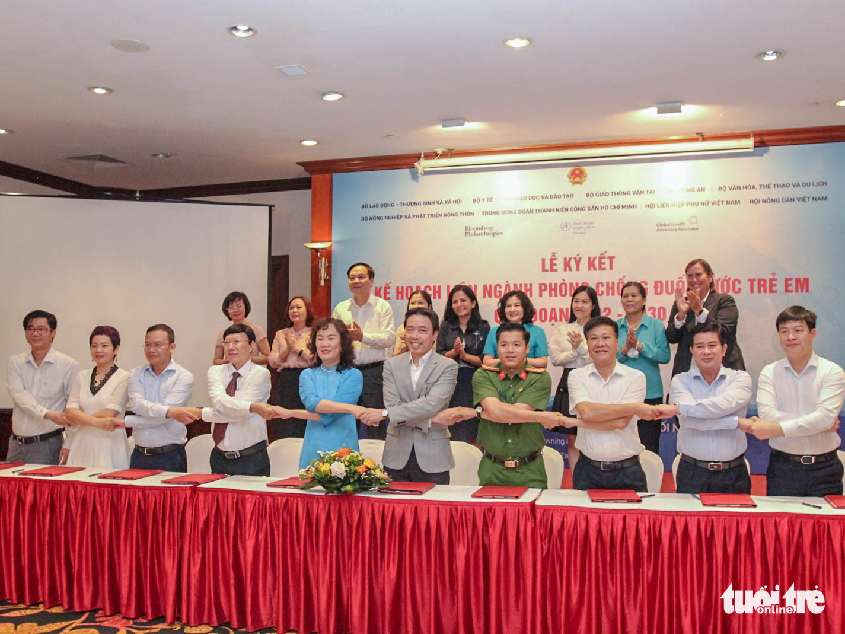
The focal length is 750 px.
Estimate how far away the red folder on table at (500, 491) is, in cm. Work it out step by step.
Endpoints: (474, 491), (524, 493)
Real span ≈ 21.4 cm
Apparent span = sqrt((524 - 474)^2 + (493 - 491)^2) = 50 px
Depth = focal length * real span / apparent span = 750 * 21.4 / 50 = 321.0 cm
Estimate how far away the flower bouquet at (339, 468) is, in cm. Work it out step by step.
Endpoints: (300, 486), (384, 470)
Real span ≈ 36.7 cm
Apparent span = sqrt((384 - 300)^2 + (486 - 470)^2) = 86 px
Depth = focal length * real span / apparent span = 750 * 36.7 / 86 = 320.1 cm
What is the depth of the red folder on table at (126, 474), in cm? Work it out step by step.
Endpoints: (100, 474), (158, 474)
Real span ≈ 29.1 cm
Apparent span = 158 - 100 = 58 px
Depth = focal length * real span / apparent span = 750 * 29.1 / 58 = 376.3 cm
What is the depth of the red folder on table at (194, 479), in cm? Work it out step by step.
Endpoints: (164, 479), (221, 479)
Real span ≈ 27.6 cm
Apparent span = 221 - 164 = 57 px
Depth = focal length * real span / apparent span = 750 * 27.6 / 57 = 363.2 cm
